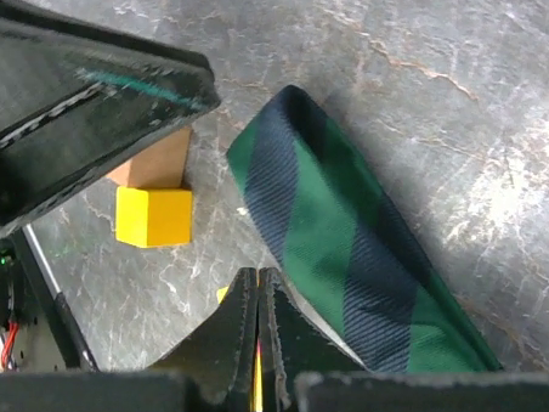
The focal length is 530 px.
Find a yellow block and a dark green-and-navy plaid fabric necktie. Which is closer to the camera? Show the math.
Yellow block: at (154, 210), depth ≈ 23.2 cm
Dark green-and-navy plaid fabric necktie: at (347, 252), depth ≈ 15.8 cm
Depths: 15.8 < 23.2
Answer: dark green-and-navy plaid fabric necktie
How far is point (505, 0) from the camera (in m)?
0.14
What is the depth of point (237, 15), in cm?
21.7
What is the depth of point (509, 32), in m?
0.14
